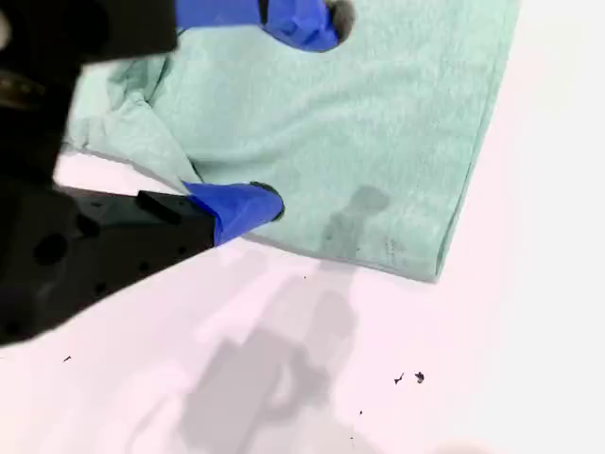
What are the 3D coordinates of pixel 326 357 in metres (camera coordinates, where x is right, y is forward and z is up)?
(0.001, 0.151, -0.056)

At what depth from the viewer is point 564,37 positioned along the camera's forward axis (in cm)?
14.9

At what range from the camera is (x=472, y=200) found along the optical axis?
0.145m

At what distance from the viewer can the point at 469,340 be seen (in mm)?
132

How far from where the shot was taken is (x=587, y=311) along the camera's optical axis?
12.0cm

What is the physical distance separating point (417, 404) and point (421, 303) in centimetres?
3.5

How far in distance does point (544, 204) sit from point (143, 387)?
18.5cm

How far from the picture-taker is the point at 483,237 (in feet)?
0.458

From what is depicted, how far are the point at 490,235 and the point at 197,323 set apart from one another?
0.428ft

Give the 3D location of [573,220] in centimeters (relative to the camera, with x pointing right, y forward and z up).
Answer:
(7.8, 13.0, -0.1)

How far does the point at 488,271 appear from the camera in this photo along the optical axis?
0.136 metres

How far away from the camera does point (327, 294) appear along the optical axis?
0.160 m

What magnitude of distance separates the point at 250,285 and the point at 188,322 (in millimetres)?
37

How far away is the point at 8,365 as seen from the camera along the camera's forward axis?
0.235 m

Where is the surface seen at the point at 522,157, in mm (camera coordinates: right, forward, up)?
(69, 143, 23)

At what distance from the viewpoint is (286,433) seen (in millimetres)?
149

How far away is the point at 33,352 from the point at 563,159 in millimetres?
276

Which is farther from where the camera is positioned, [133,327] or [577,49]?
[133,327]

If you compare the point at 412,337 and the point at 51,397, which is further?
the point at 51,397

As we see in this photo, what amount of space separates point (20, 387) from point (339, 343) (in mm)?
191
